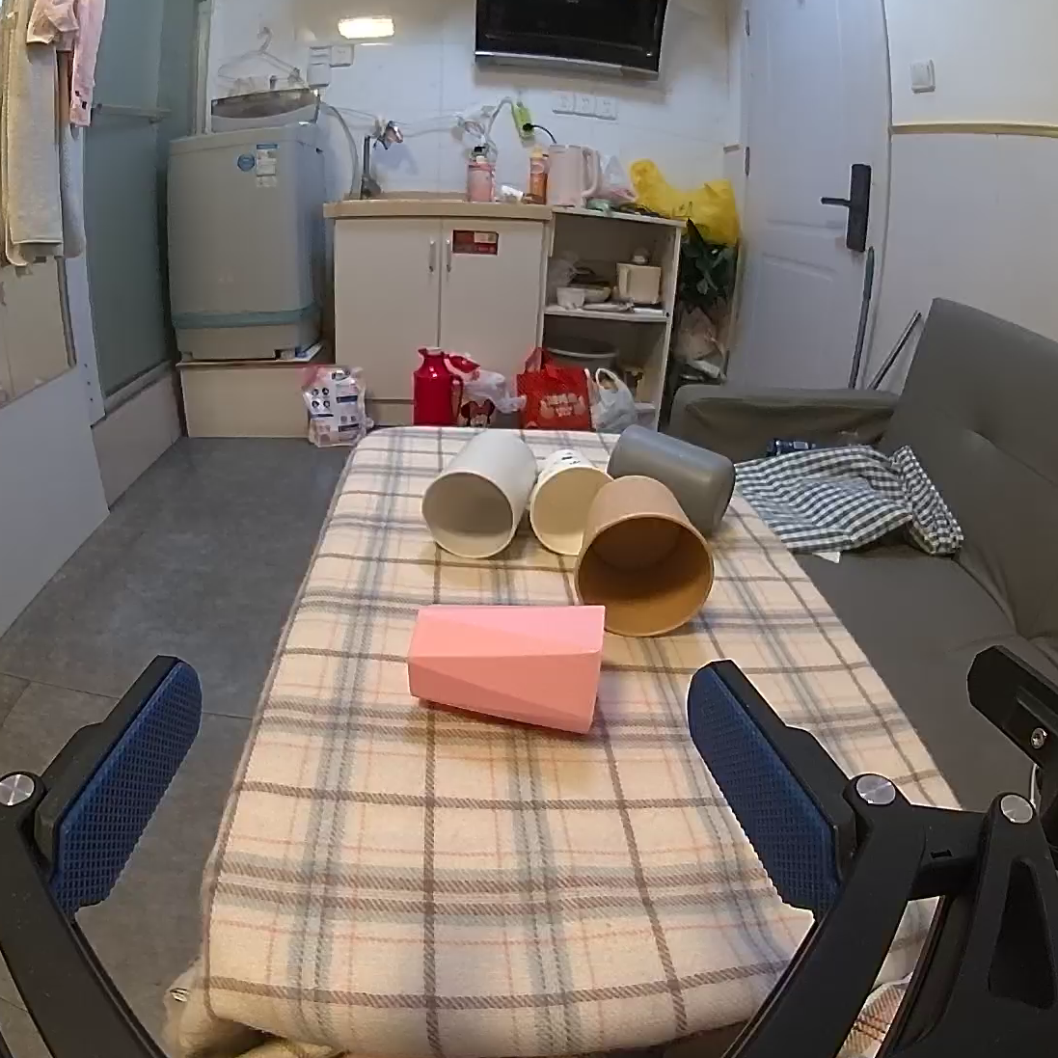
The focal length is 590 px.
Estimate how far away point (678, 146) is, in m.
1.944
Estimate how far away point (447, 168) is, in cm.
203.8
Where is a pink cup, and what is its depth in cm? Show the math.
Position in the image: (505, 667)
Edges: (407, 655), (600, 671)
Apparent size = sqrt((600 - 407)^2 + (671 - 655)^2) = 194 px
Actual size: about 9.6 cm
Depth = focal length * actual size / apparent size = 590 * 9.6 / 194 = 29.2 cm
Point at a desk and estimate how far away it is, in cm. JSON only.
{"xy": [465, 896], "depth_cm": 20.8}
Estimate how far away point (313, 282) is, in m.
1.934
